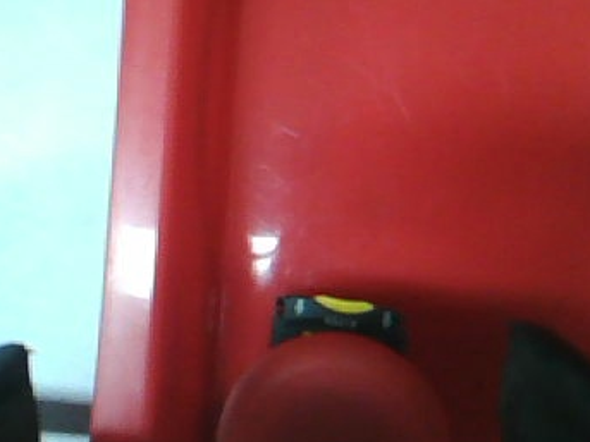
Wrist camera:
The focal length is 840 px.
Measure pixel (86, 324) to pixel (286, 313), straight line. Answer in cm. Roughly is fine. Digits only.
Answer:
7
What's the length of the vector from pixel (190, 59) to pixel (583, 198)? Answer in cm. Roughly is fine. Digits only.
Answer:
11
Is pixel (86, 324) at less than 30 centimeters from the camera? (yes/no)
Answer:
Yes.
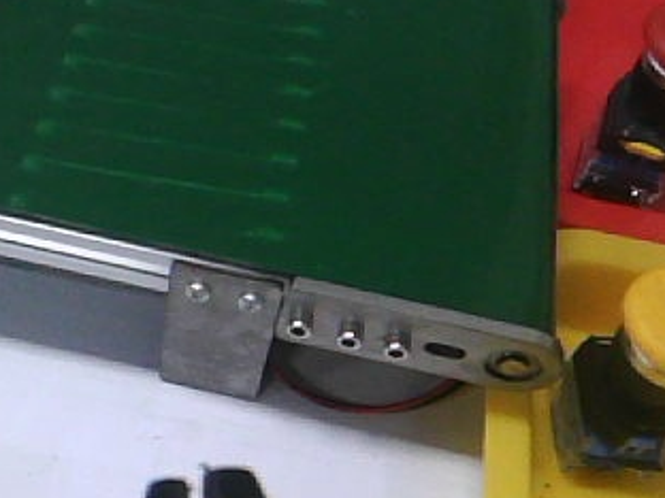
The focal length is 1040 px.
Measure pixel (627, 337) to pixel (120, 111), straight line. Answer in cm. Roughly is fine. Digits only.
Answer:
17
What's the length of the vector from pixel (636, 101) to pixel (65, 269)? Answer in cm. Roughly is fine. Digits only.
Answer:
22
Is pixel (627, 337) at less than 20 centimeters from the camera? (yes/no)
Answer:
No.
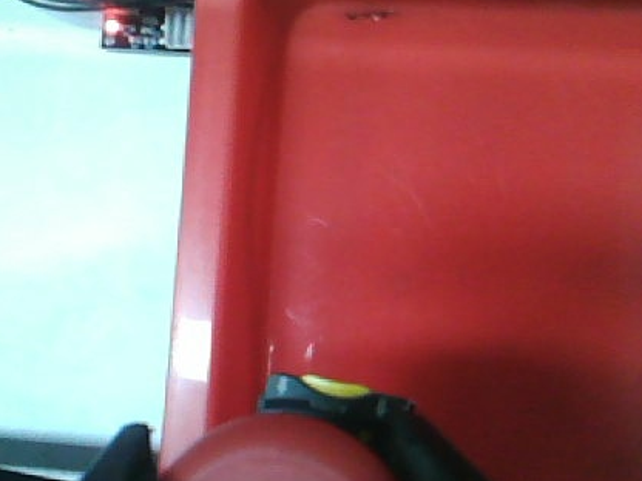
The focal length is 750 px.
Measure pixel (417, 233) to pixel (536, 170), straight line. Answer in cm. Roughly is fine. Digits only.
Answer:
4
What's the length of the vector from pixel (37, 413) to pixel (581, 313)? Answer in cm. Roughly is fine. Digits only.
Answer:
17
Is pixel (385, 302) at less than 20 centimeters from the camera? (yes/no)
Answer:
No.
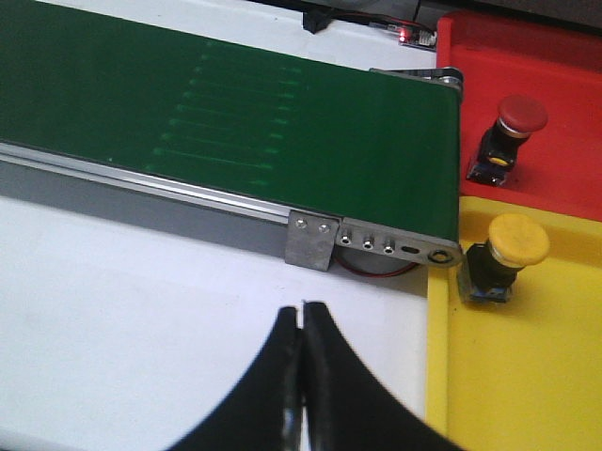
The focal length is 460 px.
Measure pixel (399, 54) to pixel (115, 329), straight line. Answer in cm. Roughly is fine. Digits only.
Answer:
40
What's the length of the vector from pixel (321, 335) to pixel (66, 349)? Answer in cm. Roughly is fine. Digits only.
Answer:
27
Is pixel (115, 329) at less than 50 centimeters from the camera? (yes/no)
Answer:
Yes.
